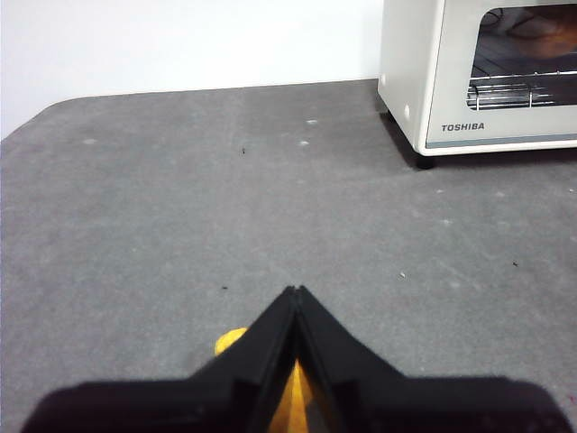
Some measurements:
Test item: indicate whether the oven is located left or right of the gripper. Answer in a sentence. In the photo, the oven is found to the right of the gripper.
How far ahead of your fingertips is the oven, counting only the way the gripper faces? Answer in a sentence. In the gripper's forward direction, the gap from the tips to the oven measures 28.4 cm.
